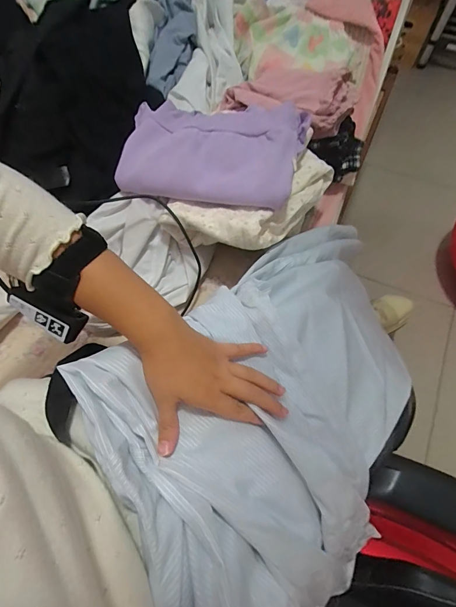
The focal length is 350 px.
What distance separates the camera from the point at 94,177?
1.935 ft

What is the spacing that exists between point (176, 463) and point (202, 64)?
0.688 m

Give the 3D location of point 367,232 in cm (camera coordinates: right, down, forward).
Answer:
(50.0, -25.7, 126.2)

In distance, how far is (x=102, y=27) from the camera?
628mm

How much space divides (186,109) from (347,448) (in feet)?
1.915

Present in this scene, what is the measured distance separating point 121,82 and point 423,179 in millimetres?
1340

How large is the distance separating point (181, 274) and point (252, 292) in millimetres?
200

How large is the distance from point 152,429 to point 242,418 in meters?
0.090

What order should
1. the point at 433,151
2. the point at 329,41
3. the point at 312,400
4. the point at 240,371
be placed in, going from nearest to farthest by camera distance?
the point at 240,371 < the point at 312,400 < the point at 329,41 < the point at 433,151

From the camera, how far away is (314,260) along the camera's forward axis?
0.577 m

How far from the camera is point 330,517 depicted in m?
0.346

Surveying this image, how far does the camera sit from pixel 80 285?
30.6 centimetres

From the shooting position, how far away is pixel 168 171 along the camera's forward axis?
1.819ft

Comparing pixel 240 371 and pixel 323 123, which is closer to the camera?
pixel 240 371

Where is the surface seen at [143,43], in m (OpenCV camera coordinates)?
(-0.158, -0.488, 0.658)

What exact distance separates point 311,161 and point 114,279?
40.6 centimetres

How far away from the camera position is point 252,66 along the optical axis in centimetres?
74.4

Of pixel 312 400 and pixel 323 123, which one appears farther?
pixel 323 123

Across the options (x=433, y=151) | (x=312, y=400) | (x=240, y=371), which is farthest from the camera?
(x=433, y=151)

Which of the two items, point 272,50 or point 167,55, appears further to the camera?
point 272,50

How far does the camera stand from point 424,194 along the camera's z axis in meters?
1.485

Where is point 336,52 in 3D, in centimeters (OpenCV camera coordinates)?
(22.0, -51.1, 71.4)

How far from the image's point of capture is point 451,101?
1520 millimetres
